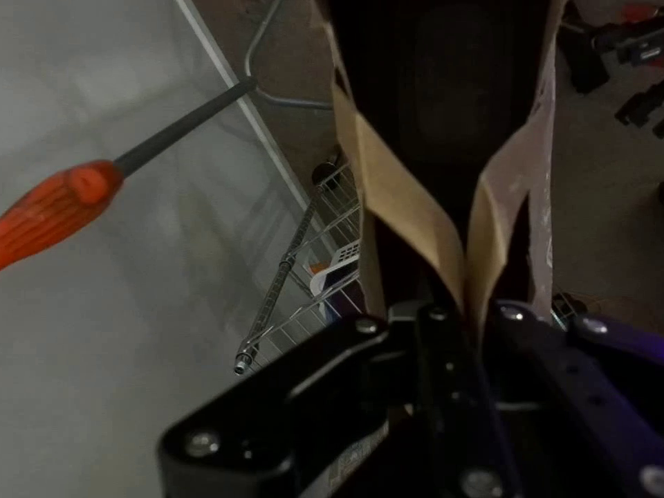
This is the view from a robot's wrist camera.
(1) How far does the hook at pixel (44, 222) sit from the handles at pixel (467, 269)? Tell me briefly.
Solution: I'd say 18.1 centimeters.
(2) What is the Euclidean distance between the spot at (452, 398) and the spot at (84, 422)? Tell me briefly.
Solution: About 69.6 centimeters apart.
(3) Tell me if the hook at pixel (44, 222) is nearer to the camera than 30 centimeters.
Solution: yep
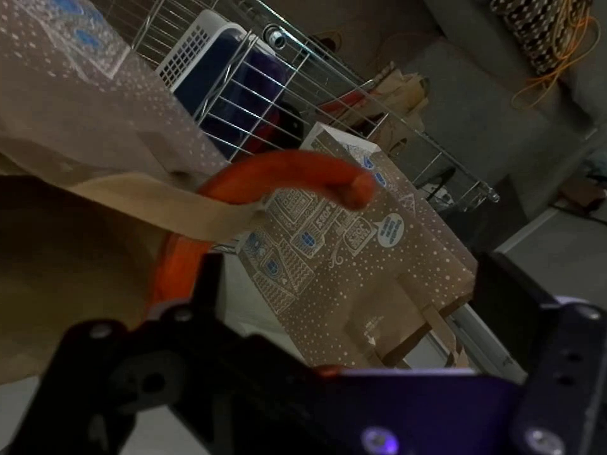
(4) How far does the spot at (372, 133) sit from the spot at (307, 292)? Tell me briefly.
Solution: I'd say 59.5 centimeters.
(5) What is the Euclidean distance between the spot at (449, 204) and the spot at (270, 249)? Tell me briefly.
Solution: About 63.1 centimeters apart.
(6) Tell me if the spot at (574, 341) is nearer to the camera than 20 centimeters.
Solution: yep
